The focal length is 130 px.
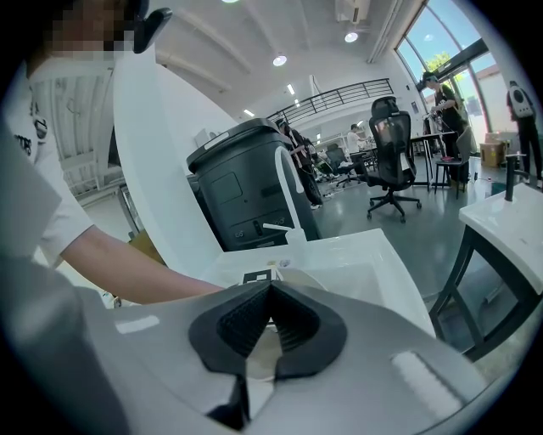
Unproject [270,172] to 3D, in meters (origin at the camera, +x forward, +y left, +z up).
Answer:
(0.559, 0.006, 0.210)

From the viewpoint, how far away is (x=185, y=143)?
1.496 meters

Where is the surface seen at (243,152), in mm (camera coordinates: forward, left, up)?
(533, 124, 297)

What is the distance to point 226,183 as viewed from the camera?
58.9 centimetres

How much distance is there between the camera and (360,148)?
113.89 inches

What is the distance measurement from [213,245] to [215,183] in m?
0.318

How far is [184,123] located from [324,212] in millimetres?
2666

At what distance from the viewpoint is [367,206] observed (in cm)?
155.5

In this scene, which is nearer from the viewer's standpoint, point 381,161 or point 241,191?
point 241,191

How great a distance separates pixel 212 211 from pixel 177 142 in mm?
1589

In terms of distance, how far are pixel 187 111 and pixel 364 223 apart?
3.093 m

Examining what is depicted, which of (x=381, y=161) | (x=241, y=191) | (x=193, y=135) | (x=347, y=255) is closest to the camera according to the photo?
(x=347, y=255)

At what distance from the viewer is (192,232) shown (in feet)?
1.799

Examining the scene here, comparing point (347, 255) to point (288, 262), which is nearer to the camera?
point (347, 255)

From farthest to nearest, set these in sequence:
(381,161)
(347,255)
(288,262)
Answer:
(381,161)
(288,262)
(347,255)

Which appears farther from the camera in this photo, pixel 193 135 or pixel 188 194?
pixel 193 135

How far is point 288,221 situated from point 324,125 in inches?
232.41

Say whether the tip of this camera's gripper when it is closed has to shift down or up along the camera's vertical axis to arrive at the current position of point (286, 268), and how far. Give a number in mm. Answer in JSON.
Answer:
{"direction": "down", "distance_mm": 108}

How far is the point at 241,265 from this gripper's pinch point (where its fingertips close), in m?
0.427

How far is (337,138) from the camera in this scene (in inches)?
179.99

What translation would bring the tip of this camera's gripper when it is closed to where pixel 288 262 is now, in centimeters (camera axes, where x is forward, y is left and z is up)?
(30.5, -6.5, -9.5)

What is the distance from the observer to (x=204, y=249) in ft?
1.923

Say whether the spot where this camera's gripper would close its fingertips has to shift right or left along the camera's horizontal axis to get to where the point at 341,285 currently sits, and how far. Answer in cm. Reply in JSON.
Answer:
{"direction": "right", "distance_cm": 18.4}

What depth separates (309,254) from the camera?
37.3cm

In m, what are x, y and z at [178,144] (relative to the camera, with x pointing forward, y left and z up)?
(1.396, 1.279, 1.015)

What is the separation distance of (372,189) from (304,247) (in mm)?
2485

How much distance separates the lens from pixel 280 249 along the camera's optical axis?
0.496 metres
